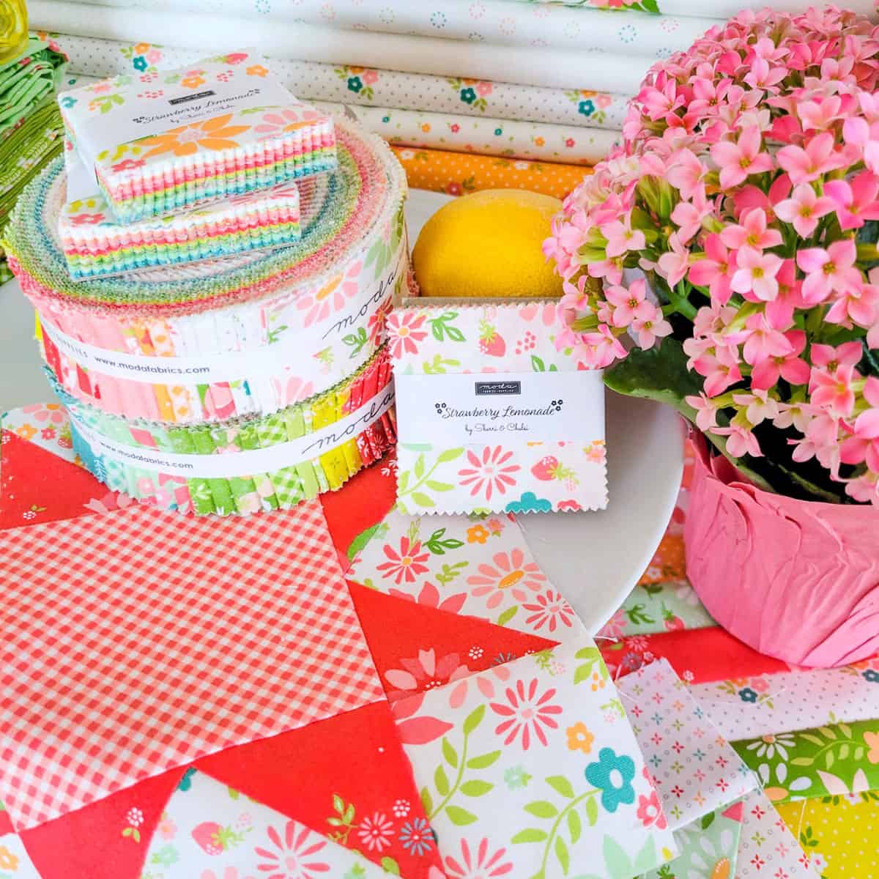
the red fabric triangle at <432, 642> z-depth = 40.5 cm
